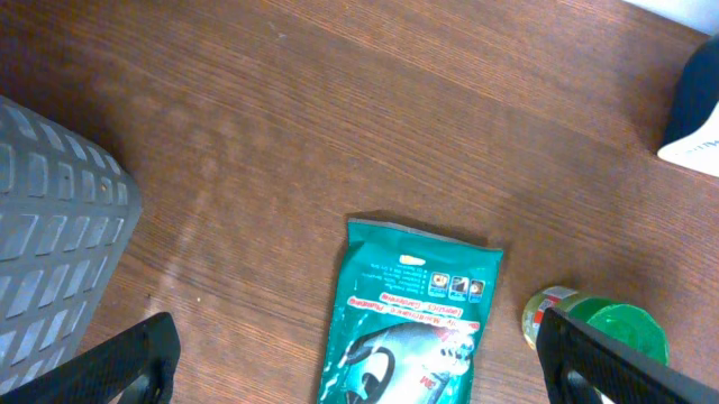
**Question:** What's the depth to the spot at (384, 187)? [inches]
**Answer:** Somewhere near 13.5 inches.

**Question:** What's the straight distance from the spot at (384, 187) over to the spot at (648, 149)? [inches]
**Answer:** Approximately 10.5 inches.

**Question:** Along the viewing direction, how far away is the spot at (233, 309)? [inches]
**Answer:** About 12.8 inches.

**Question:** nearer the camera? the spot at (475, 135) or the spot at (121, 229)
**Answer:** The spot at (121, 229) is closer to the camera.

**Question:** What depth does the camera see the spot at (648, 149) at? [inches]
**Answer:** Approximately 14.1 inches.

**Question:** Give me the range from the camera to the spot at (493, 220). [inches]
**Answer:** Its depth is about 13.6 inches.

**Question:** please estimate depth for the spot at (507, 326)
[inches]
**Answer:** It's about 13.2 inches away.

